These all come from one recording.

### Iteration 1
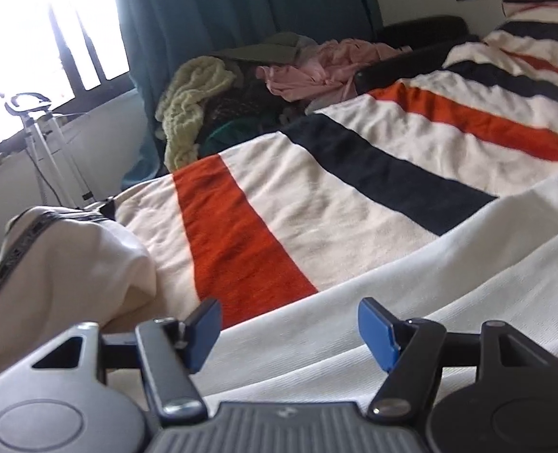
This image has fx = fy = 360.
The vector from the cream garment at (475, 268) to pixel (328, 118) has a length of 19 in.
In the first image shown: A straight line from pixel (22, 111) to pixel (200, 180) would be 45 in long.
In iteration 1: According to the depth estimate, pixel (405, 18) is 68 in from the camera.

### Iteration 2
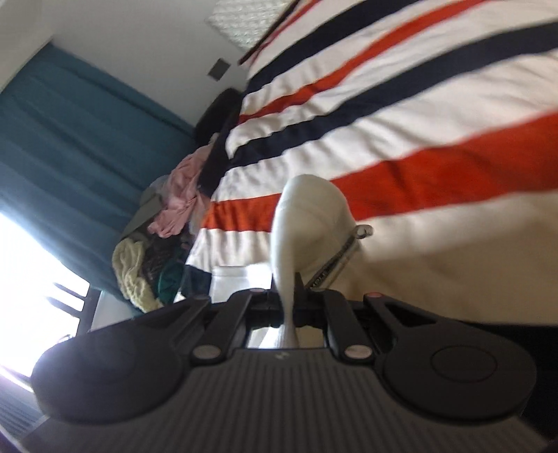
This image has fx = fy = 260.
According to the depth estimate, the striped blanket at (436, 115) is 11 in from the camera.
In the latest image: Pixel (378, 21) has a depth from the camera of 19 in.
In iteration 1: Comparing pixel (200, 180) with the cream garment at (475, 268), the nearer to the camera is the cream garment at (475, 268).
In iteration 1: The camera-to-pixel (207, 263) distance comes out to 15 in.
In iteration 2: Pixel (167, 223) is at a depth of 53 in.
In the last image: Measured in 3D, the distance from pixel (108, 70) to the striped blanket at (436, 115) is 92 in.
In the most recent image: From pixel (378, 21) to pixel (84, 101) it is 82 in.
